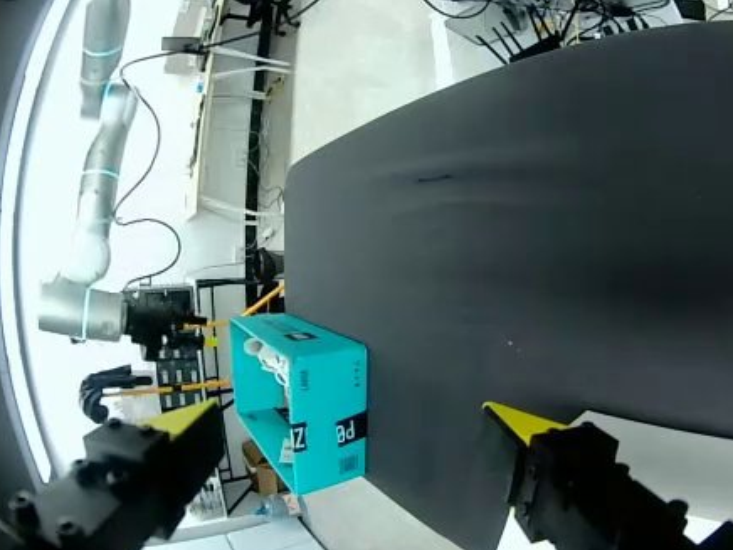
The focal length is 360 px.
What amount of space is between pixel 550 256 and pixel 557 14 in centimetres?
98.5

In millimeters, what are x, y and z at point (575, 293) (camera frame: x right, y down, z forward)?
(221, 18, 327)

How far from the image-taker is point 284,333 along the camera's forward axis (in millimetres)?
705

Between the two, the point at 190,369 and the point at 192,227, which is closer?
the point at 190,369

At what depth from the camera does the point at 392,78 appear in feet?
5.59

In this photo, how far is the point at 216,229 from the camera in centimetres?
312.0

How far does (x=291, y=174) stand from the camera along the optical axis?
0.90 m

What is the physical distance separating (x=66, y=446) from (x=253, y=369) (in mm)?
3274

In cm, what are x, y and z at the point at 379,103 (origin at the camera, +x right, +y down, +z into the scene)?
(8.0, -95.3, 180.8)

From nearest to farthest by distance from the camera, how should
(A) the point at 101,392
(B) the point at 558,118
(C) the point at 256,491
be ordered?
1. (B) the point at 558,118
2. (A) the point at 101,392
3. (C) the point at 256,491

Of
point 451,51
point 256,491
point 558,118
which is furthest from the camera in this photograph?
point 256,491

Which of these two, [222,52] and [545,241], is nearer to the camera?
[545,241]

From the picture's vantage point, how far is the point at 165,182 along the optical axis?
2.79 meters

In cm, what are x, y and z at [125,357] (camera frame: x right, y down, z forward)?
(-217.7, 73.9, 260.5)

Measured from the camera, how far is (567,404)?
1.078 feet

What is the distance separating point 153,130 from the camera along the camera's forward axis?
8.756 ft

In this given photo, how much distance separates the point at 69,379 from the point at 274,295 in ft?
7.13

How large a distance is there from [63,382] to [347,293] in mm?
3278

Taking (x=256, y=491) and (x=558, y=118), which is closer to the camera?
(x=558, y=118)

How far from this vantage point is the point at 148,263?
8.973 feet

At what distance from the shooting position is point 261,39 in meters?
3.04

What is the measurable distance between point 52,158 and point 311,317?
318.8 centimetres

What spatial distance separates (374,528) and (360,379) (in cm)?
200.4
